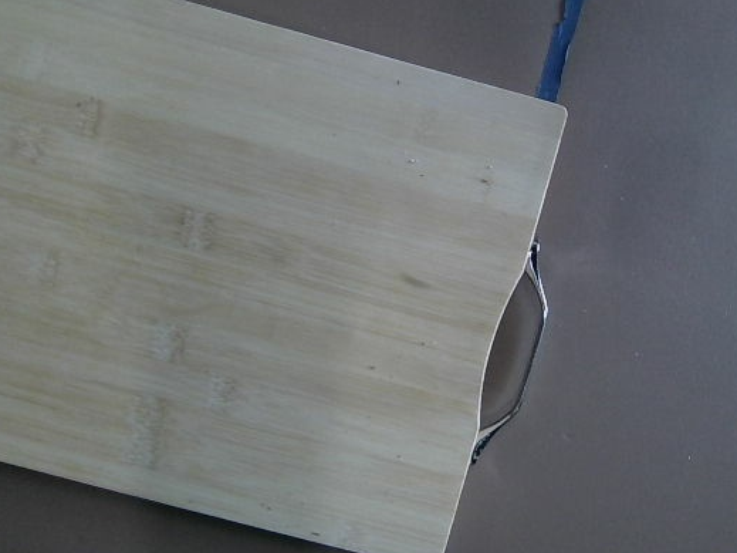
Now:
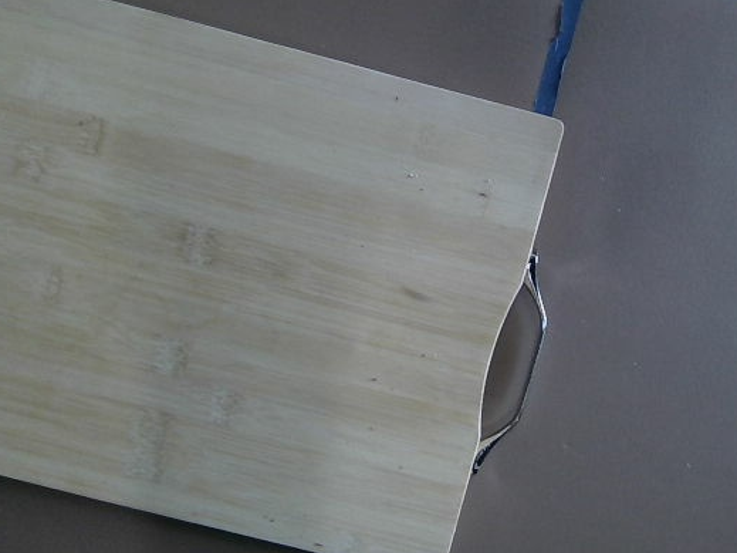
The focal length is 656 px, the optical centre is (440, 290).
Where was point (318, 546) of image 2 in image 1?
[315, 535]
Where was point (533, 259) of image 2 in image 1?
[534, 247]
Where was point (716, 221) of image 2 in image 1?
[720, 210]
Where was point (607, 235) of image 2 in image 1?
[609, 223]
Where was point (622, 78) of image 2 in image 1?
[627, 65]
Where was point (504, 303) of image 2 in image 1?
[505, 291]
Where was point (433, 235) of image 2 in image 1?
[434, 221]
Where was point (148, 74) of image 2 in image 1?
[147, 56]
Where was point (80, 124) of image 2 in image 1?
[78, 106]
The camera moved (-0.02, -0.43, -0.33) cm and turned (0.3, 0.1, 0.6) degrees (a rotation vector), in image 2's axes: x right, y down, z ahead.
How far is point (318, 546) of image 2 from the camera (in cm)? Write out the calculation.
Same point in image 1: (315, 535)
Lens distortion: small
With the camera's turn undone = (315, 535) rotated by (-0.3, -0.1, -0.6) degrees = (316, 540)
Disparity in y = 540 - 546 = -6 px, too small to triangulate
Depth ≈ 34.5 cm
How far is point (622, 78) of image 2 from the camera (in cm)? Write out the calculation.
Same point in image 1: (627, 65)
Lens distortion: small
With the camera's turn undone = (627, 65) rotated by (-0.3, -0.1, -0.6) degrees = (623, 67)
Disparity in y = 67 - 78 = -11 px
Pixels from centre = 67 - 290 = -223 px
Depth = (focal length * move down - pixels from centre * move ahead) / disparity = (656 * (-0.43) - (-223) * (-0.33)) / (-11) = (-282.08 - 73.59) / (-11) = -355.67 / (-11) = 32.3 cm
